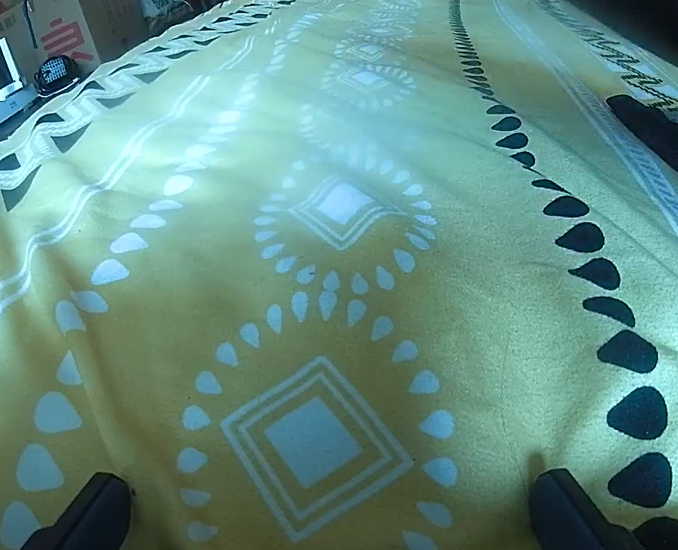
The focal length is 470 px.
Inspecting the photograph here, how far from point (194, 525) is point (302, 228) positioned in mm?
138

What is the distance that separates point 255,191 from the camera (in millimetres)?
244

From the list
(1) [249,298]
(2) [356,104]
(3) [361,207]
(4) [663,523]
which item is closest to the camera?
(4) [663,523]

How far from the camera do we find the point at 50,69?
110.8cm

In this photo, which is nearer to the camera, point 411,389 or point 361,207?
point 411,389

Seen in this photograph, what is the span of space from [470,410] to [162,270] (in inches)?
5.52

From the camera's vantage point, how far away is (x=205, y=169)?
0.888 feet

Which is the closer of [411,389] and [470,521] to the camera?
[470,521]

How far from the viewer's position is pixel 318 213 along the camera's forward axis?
0.222 m

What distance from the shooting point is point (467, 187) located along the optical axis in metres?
0.239

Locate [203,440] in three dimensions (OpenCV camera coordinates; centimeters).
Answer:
(-4.0, 4.8, 12.8)

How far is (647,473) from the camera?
108 mm

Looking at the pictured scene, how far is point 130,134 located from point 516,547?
13.54 inches

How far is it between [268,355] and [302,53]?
426 mm

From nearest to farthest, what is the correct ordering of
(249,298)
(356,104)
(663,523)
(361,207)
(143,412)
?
(663,523), (143,412), (249,298), (361,207), (356,104)

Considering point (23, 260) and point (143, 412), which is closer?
point (143, 412)

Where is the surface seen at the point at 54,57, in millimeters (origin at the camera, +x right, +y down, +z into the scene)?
(-846, -712, 1131)

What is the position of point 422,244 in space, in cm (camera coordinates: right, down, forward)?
(3.6, -1.3, 19.8)

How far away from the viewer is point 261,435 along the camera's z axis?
12.9cm

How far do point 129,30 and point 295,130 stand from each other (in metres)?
1.497

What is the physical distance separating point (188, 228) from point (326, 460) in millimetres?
143

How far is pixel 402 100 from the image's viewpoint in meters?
0.354

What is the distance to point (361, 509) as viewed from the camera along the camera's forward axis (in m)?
0.109
